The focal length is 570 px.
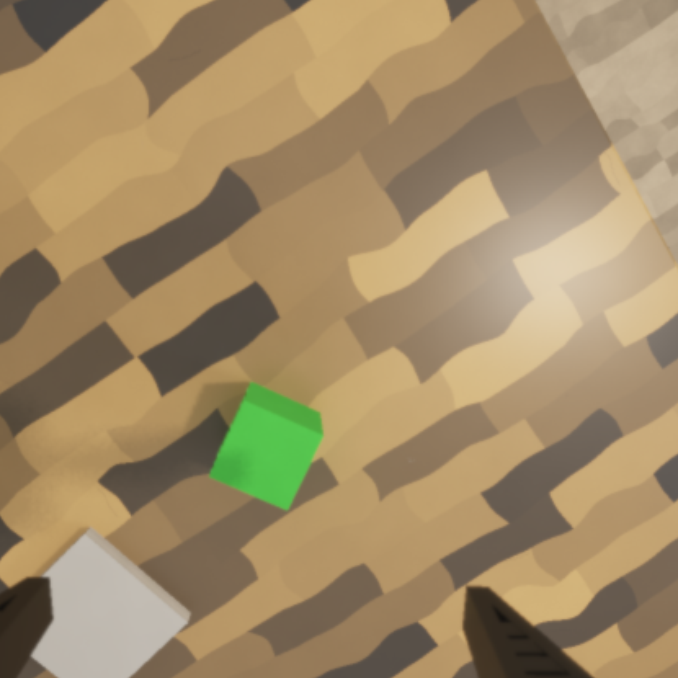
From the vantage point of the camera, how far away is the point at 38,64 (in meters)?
0.196

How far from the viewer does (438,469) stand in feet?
0.747

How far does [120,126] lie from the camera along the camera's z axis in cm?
20.0

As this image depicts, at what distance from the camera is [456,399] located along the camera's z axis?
22.4 cm

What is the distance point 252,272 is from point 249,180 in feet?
0.106

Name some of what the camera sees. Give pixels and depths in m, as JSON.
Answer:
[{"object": "tile", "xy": [103, 618], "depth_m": 0.220}, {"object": "cube", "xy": [268, 446], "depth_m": 0.191}]

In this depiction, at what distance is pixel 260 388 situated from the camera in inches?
8.42

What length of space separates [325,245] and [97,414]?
0.107 meters

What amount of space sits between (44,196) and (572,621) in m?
0.267

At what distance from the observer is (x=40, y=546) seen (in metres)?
0.220

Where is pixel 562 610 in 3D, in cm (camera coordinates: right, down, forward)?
(9.3, 11.3, 24.1)

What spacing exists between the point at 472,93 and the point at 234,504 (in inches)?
6.94

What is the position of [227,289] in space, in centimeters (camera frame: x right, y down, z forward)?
(-4.1, -1.8, 21.1)

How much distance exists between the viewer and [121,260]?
207 mm

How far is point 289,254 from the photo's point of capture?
0.693 ft
